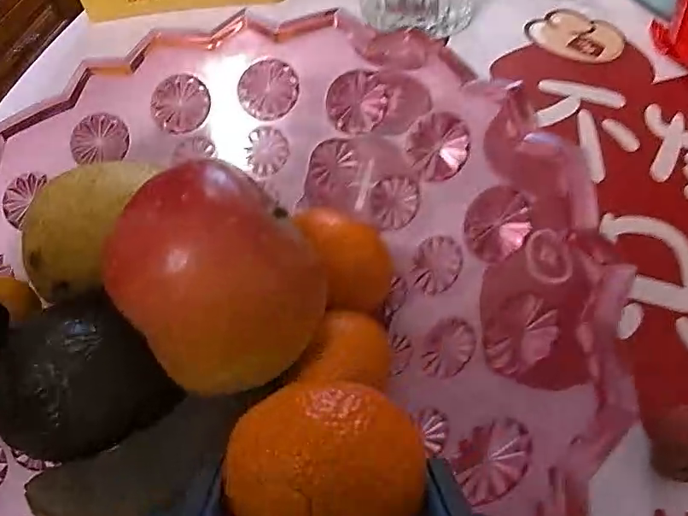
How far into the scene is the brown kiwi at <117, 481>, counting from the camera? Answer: 15.6 cm
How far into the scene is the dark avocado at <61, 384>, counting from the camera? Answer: 15.4 cm
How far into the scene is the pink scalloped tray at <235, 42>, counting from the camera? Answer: 21.3 cm
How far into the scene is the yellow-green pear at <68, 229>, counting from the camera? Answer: 16.2 cm
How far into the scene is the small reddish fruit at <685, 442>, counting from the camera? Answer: 15.6 cm
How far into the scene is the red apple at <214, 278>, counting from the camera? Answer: 12.6 cm
